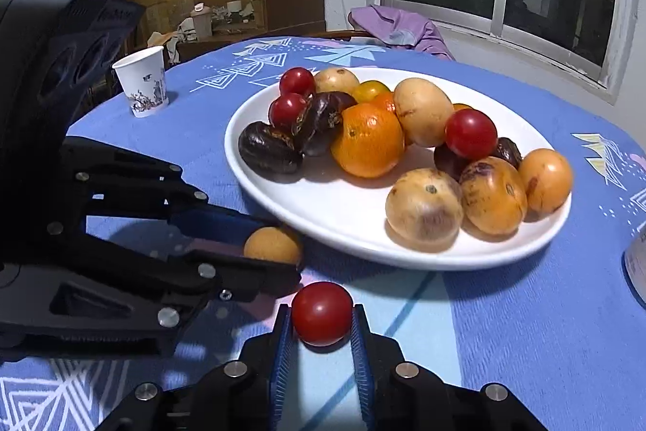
For the red cherry tomato at 321,309 versus the plate, closer to the camera is the red cherry tomato.
The width of the red cherry tomato at 321,309 is 1.0 in.
